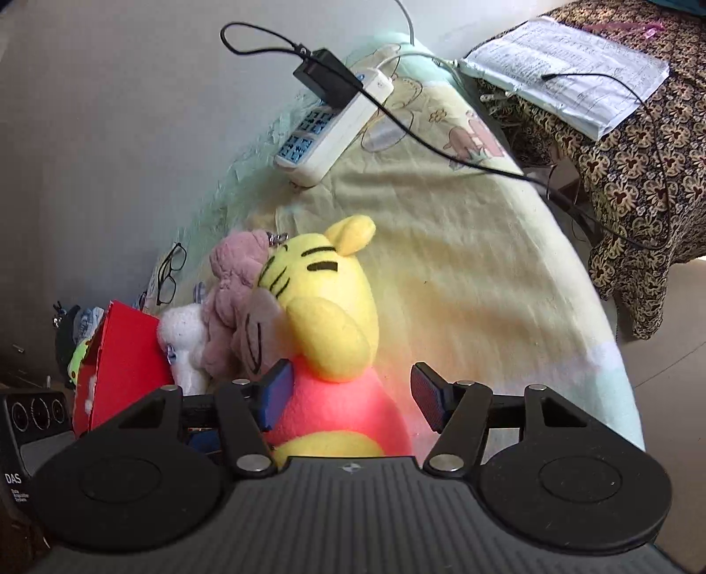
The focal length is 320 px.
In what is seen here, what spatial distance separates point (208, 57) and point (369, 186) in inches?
17.24

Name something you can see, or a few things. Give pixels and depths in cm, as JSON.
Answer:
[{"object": "tiger plush", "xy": [327, 318], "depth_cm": 12.7}, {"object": "red box", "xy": [128, 362], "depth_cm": 33.1}]

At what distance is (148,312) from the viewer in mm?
641

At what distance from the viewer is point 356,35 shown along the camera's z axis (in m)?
0.450

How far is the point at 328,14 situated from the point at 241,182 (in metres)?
0.337

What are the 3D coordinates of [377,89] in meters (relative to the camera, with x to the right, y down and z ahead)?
(0.027, -0.223, 0.326)

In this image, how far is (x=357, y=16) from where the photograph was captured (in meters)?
0.419

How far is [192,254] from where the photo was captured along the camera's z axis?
1.852ft

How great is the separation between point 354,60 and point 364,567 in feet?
1.902

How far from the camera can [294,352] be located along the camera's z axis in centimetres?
14.2

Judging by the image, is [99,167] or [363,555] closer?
[363,555]

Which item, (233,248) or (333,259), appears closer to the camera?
(333,259)

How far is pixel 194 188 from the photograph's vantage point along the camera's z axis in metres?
0.669

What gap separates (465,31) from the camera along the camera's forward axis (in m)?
0.446

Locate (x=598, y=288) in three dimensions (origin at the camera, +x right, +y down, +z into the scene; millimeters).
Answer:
(299, 2, 321)

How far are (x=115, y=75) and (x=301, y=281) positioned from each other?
630mm

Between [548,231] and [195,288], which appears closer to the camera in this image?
[548,231]

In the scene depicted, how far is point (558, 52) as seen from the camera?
32.9 cm
